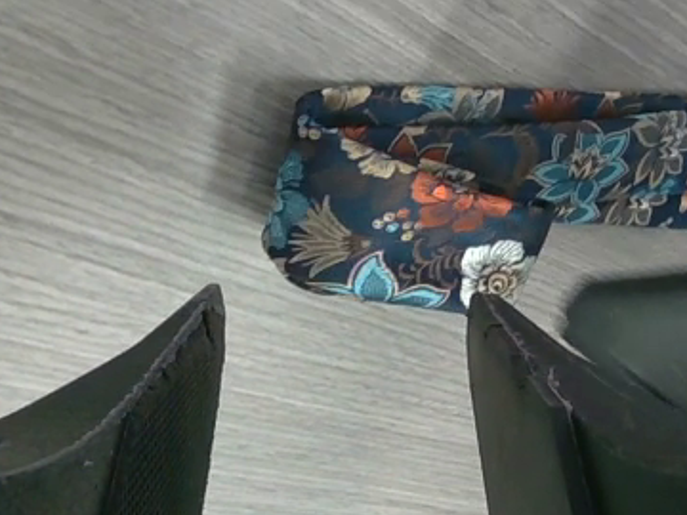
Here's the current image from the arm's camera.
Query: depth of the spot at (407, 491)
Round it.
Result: 11 inches
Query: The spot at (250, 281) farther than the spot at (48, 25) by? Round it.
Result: 2 inches
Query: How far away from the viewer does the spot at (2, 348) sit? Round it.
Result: 8 inches
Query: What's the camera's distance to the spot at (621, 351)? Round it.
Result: 7 inches
